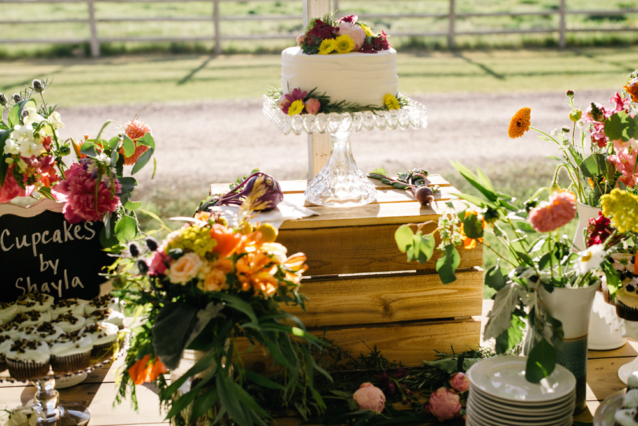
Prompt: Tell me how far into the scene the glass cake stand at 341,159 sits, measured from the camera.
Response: Approximately 182.3 cm.

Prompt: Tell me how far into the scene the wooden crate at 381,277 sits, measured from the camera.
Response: Approximately 171.1 cm.

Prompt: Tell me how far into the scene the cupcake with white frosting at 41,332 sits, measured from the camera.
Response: Approximately 152.2 cm.

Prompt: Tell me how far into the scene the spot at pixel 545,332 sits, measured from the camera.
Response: Approximately 148.4 cm.

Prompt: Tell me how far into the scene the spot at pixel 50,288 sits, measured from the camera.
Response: Approximately 164.2 cm.

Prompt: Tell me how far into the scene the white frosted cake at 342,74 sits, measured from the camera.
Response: Approximately 168.0 cm.

